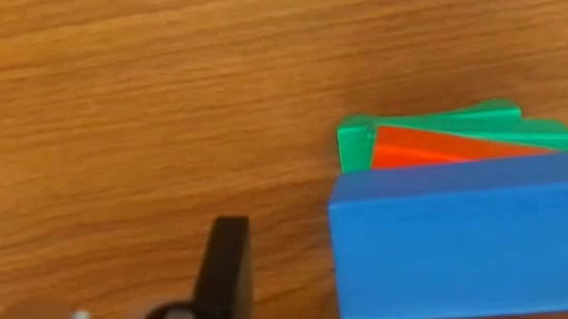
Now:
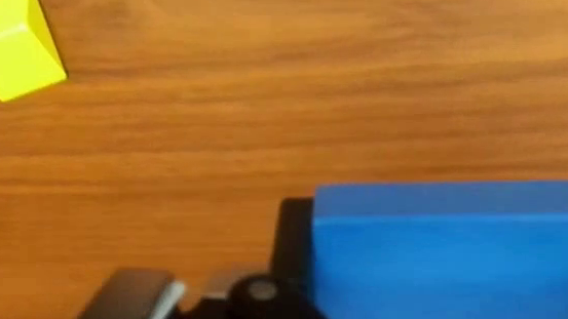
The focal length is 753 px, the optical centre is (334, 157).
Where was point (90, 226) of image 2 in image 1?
[32, 111]
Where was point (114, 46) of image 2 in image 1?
out of view
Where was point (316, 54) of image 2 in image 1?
out of view
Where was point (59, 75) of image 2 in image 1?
out of view
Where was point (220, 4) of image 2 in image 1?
out of view
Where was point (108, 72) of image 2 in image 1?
out of view
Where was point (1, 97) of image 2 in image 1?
out of view
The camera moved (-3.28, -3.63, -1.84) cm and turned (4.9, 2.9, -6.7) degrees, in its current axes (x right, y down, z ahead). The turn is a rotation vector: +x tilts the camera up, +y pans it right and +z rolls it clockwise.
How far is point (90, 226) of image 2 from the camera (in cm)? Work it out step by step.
Match in image 1: (32, 111)
Lens distortion: small
Without the rotation = (32, 111) rotated by (-4.9, -2.9, 6.7) degrees = (-8, 137)
Shift in x = -8 - 90 = -98 px
Pixels from centre = -8 - 334 = -342 px
Depth = (focal length * move right - pixels from centre * move ahead) / shift = (753 * (-3.28) - (-342) * (-1.84)) / (-98) = (-2469.84 - 629.28) / (-98) = -3099.12 / (-98) = 31.6 cm
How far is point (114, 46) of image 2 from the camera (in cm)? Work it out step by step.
Match in image 1: out of view, so can't triangulate
Estimated depth: about 30.5 cm
